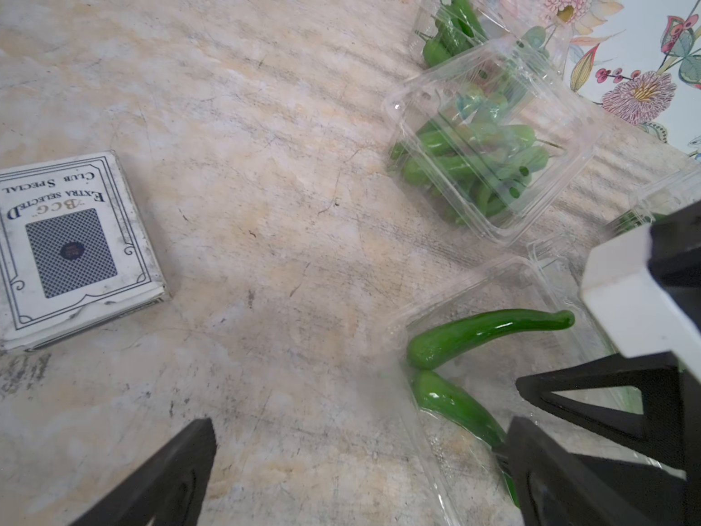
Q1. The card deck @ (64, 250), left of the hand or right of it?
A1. left

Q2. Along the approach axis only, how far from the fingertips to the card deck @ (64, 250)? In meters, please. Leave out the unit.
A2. 0.076

